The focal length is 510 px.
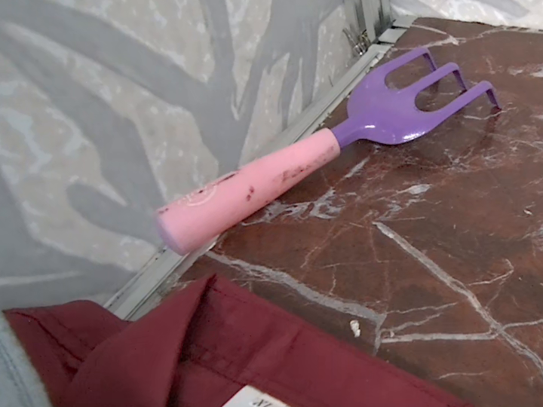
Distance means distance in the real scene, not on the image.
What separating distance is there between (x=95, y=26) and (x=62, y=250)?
11.7cm

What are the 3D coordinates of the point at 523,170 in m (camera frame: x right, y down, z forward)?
(0.141, -0.018, 0.261)

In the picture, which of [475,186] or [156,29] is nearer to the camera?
[475,186]

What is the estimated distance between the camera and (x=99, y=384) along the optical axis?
212 millimetres

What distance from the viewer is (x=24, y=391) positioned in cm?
17.8

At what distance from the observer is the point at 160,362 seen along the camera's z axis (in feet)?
0.682

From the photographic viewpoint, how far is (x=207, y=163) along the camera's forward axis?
0.399 metres

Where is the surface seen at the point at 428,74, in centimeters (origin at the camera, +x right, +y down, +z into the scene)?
(10.6, -8.1, 33.0)

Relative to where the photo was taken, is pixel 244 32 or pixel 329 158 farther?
pixel 244 32

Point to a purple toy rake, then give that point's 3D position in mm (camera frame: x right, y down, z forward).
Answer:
(403,112), at (80, -52, 301)

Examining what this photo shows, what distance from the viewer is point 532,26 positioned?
0.404m

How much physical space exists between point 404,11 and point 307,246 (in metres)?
0.302

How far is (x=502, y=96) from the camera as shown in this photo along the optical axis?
0.317m

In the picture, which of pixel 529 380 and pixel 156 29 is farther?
pixel 156 29

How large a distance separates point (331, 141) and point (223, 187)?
0.210 ft

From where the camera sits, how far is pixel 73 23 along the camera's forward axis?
0.315 m

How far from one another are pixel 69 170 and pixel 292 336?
17.7cm

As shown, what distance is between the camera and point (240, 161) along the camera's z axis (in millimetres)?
422
